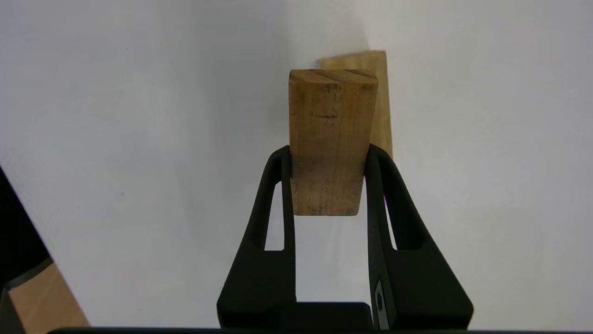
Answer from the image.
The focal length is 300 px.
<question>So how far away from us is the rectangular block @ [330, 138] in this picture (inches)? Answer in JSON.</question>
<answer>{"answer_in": 4.7}</answer>
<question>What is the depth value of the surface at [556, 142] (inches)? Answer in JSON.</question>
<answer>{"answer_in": 9.3}</answer>
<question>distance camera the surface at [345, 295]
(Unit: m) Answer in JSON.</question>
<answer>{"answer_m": 0.274}</answer>
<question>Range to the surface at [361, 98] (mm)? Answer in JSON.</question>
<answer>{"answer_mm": 111}</answer>
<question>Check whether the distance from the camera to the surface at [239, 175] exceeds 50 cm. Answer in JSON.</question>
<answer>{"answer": false}</answer>
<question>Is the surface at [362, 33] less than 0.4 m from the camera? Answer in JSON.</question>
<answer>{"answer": true}</answer>
